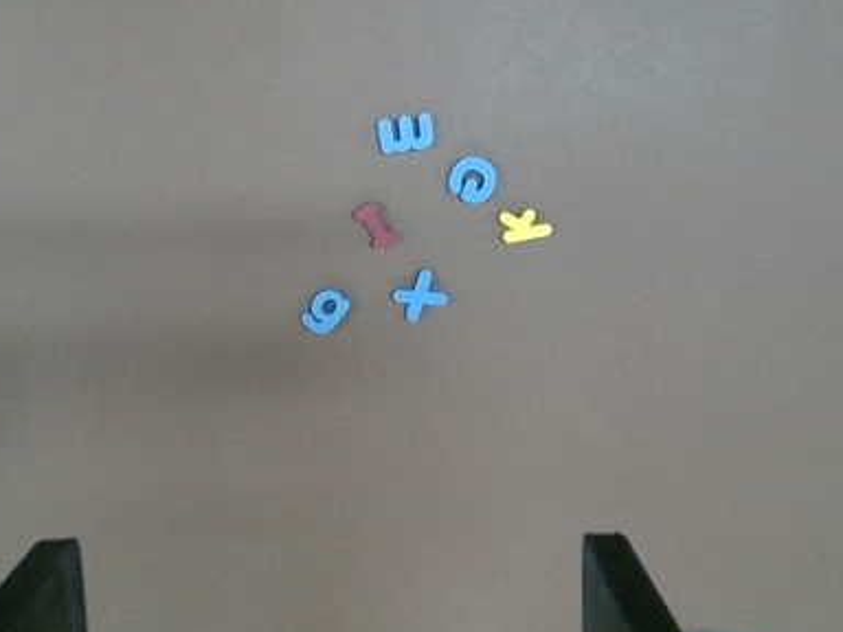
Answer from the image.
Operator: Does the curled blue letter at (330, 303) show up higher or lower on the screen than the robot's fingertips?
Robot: Higher.
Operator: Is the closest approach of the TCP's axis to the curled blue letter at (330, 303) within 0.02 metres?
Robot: No.
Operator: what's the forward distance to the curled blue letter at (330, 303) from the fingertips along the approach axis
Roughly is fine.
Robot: 0.43 metres.
